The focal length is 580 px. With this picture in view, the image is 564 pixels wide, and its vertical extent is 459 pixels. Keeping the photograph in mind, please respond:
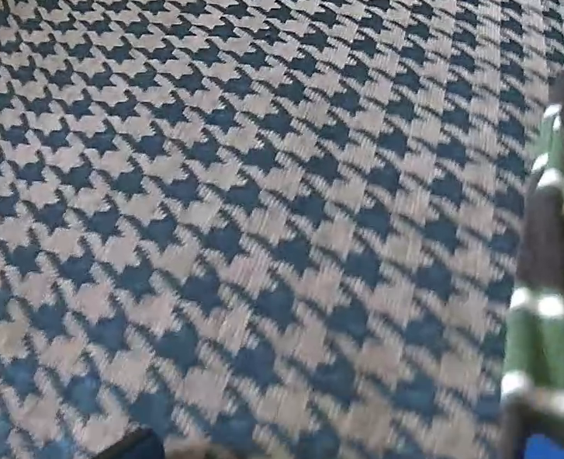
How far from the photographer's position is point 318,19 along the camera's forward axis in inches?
11.55

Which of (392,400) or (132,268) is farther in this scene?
(132,268)

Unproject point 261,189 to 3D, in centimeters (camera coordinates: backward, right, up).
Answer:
(-21.7, -0.8, 1.5)

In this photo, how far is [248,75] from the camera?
0.265m

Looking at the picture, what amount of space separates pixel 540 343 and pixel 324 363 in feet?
0.220

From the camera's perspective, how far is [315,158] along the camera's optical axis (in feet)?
0.748

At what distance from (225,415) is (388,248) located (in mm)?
80

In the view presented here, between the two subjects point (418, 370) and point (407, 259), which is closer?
point (418, 370)

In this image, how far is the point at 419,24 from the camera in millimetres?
287

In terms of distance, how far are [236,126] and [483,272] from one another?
11.8 cm

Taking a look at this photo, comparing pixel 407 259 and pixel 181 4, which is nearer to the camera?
pixel 407 259

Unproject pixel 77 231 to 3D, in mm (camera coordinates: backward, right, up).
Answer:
(-208, -77, 1)

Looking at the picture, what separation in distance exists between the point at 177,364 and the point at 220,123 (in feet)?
0.370

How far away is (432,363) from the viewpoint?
0.169 metres

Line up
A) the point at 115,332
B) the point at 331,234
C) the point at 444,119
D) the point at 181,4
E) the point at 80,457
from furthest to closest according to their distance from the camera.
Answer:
the point at 181,4, the point at 444,119, the point at 331,234, the point at 115,332, the point at 80,457

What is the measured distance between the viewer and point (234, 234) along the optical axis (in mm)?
203

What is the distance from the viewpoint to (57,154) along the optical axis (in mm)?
239

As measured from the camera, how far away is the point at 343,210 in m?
0.210

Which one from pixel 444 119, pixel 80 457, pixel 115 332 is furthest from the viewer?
pixel 444 119

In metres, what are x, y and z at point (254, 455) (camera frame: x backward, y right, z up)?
(-0.152, -0.009, -0.062)

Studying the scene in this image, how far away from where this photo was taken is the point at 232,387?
0.543ft

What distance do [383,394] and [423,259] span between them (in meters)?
0.053

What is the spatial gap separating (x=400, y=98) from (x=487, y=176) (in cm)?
5.7
